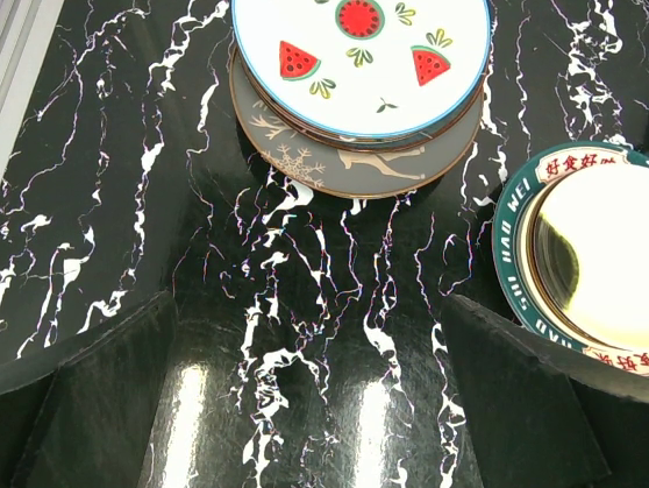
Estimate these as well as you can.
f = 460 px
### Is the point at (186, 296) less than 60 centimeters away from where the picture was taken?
Yep

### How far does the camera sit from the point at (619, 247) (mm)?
370

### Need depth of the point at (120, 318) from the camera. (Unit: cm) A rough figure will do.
12

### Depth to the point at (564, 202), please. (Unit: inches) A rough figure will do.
15

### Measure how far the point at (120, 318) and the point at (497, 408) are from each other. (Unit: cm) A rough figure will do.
10

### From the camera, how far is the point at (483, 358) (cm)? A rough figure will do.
12

